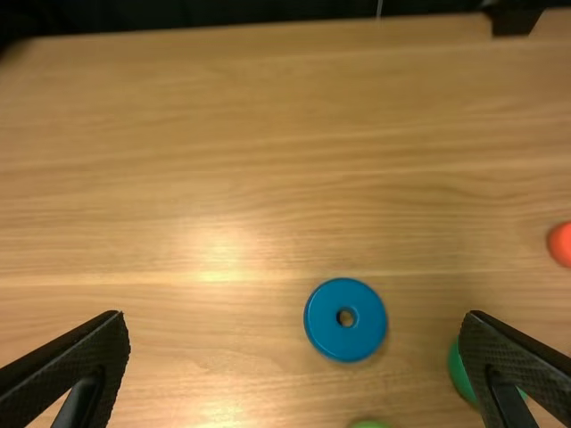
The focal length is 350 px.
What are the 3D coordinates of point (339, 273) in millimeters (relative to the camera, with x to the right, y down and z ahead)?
(46, 55, 315)

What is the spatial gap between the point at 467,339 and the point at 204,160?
13.31 inches

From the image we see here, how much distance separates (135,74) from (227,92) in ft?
0.419

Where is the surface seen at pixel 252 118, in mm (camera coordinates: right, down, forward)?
(-41, -108, 400)

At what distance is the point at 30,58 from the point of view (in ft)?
1.532

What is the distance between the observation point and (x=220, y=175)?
36.8cm

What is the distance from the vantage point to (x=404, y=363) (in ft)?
0.916

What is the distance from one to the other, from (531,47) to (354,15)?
0.776 ft

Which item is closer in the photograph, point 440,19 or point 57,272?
point 57,272

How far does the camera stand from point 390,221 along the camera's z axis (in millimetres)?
334

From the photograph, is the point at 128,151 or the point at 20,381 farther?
the point at 128,151

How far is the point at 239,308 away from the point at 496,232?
24.6cm

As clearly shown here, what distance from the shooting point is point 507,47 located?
1.400 feet

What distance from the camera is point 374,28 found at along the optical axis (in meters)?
0.455

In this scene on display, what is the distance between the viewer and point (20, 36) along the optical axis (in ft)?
1.613

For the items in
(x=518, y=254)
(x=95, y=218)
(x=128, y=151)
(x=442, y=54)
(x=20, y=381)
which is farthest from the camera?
(x=442, y=54)

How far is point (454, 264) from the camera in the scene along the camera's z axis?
31.2 cm

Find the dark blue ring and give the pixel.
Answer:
(345, 319)
